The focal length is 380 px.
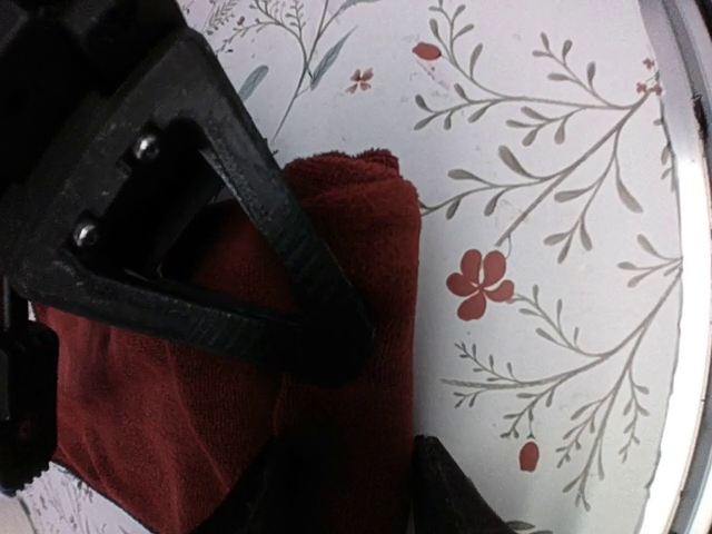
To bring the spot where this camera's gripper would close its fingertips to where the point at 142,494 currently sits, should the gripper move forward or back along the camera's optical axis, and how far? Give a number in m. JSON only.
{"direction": "forward", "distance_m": 0.036}

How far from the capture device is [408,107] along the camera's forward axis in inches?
4.49

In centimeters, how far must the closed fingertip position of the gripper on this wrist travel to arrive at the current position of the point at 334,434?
1.3

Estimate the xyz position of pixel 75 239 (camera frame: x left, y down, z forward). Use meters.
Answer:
(0.054, -0.004, 0.060)

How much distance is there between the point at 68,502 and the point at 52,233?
0.899 feet

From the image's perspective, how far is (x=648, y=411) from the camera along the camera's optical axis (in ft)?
0.235

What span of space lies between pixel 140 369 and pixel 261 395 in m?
0.069

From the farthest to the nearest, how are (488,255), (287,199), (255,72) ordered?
(255,72) → (488,255) → (287,199)

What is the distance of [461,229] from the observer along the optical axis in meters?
0.101

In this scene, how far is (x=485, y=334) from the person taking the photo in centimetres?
9.4

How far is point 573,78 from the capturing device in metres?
0.092

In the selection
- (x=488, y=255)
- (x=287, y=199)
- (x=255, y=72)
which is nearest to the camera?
(x=287, y=199)

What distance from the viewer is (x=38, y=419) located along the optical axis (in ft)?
0.286

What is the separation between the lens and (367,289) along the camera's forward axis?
3.43 inches

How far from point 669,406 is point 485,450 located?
0.052 meters

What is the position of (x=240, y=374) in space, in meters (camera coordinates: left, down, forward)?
(0.032, 0.032, 0.102)

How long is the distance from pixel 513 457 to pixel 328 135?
116mm

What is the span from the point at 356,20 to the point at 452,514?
0.529 ft

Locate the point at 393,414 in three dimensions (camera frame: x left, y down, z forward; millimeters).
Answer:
(-10, 37, 87)

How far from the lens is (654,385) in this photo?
72mm

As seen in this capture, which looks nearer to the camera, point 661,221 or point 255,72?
point 661,221

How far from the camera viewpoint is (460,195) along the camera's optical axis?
103mm

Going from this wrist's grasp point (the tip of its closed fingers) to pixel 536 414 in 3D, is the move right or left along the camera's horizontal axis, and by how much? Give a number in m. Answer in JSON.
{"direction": "right", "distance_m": 0.047}

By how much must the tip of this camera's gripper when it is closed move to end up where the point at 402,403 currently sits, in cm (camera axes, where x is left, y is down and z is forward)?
(-1.2, -1.7, -0.5)

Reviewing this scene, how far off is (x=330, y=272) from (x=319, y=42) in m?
0.108

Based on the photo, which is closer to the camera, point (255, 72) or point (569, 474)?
point (569, 474)
